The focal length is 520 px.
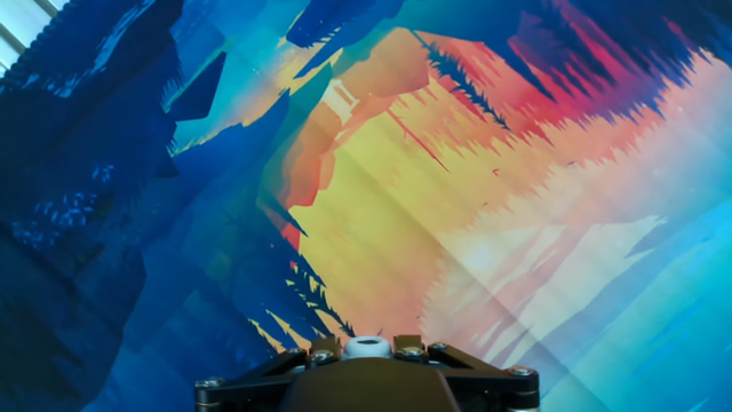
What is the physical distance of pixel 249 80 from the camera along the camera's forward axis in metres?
0.47

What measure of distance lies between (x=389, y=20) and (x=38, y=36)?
1.040 feet

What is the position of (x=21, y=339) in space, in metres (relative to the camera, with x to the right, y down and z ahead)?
(-0.319, 0.115, 0.472)

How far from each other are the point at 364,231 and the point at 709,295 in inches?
12.56

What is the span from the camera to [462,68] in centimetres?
46.2

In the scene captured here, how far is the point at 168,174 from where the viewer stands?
47.0 centimetres

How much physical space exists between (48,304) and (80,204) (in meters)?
0.10

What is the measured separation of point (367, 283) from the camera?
1.546ft

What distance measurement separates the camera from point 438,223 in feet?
1.54

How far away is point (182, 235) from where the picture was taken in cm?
47.1

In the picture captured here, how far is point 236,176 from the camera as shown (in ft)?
1.54

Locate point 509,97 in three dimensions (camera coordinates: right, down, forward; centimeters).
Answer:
(12.4, -10.4, 46.4)

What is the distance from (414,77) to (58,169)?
0.33 m

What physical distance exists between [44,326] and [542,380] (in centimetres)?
45.7

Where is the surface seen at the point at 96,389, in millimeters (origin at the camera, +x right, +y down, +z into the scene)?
(-250, 161, 473)

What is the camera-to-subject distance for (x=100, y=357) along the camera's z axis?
47.2cm

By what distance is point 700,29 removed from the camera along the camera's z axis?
461 mm

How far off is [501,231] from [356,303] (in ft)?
0.48
